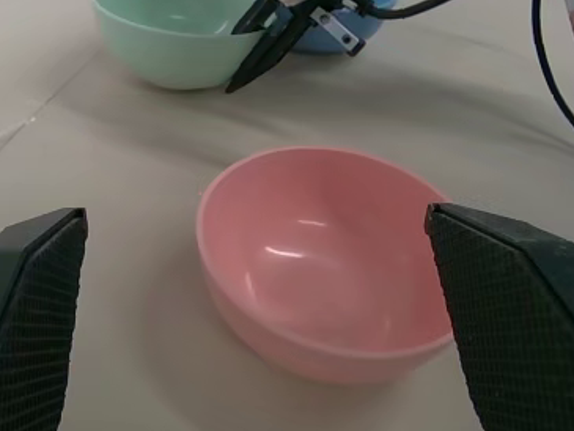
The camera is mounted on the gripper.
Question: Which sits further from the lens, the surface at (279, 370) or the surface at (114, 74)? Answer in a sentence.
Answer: The surface at (114, 74) lies farther out.

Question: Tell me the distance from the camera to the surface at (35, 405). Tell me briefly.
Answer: Close to 0.073 m.

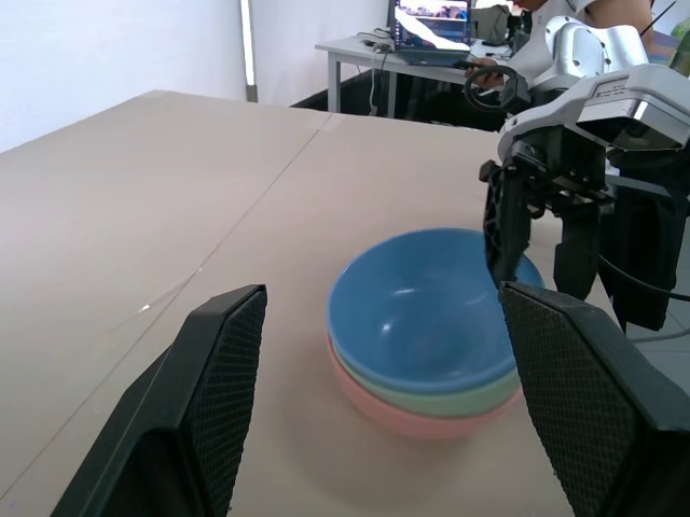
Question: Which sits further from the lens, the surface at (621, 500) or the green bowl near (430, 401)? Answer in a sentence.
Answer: The green bowl near (430, 401) lies farther out.

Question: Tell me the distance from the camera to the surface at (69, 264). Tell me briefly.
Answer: Close to 0.416 m.

